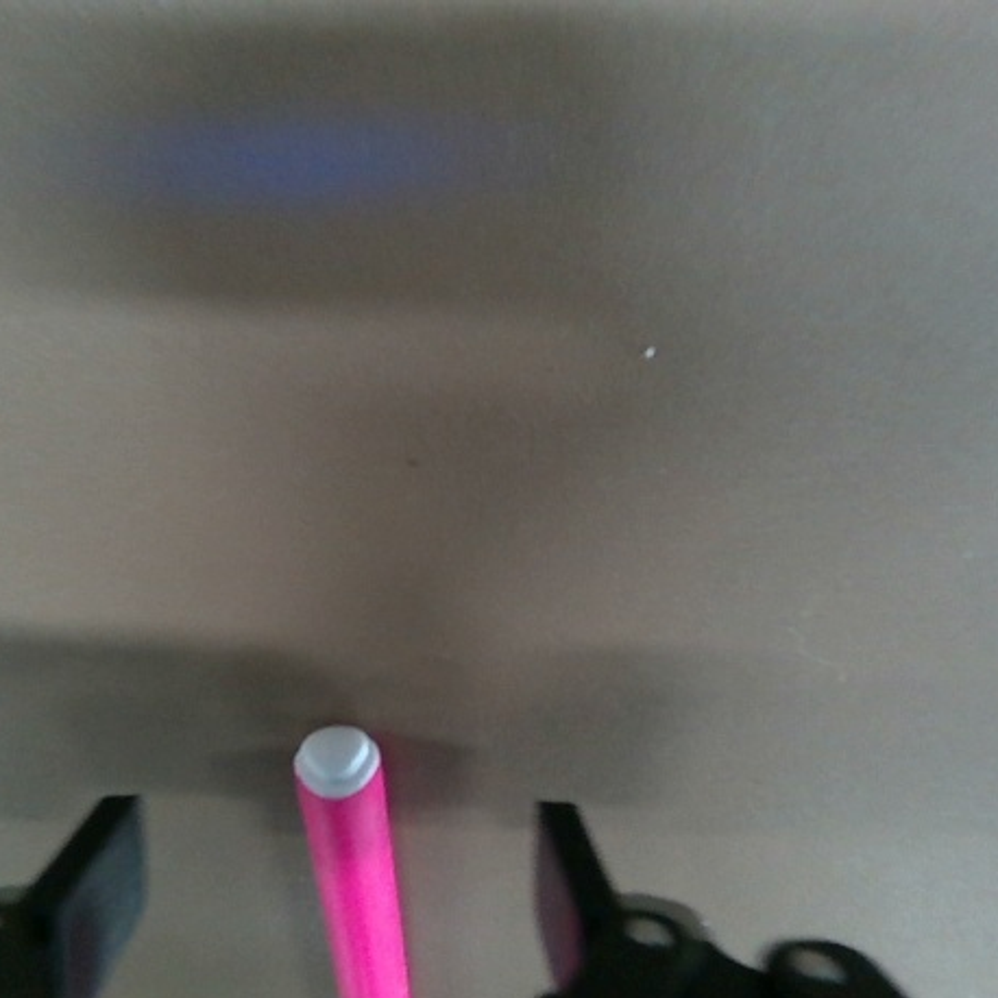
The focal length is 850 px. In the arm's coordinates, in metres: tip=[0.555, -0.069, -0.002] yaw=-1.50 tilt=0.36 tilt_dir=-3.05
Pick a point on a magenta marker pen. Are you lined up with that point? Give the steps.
Magenta marker pen: pixel (338, 772)
Where the gripper would land: (344, 833)
Gap right in the picture ≈ -0.001 m
Gap up in the picture ≈ 0.019 m
Picture right, in the arm's axes = (cos(yaw), sin(yaw)) = (cos(-1.50), sin(-1.50)) = (0.071, -0.997)
Picture up, in the arm's axes = (-sin(yaw), cos(yaw)) = (0.997, 0.071)
Move = gap right * picture right + gap up * picture up = -0.001 * (0.071, -0.997) + 0.019 * (0.997, 0.071) = (0.019, 0.002) m
Target = tip + move = (0.555, -0.069) + (0.019, 0.002) = (0.574, -0.067) m
Distance to move = sqrt(0.019^2 + 0.002^2) = 0.019 m
Lined up (within 0.02 m)? 0.019 < 0.02, so yes
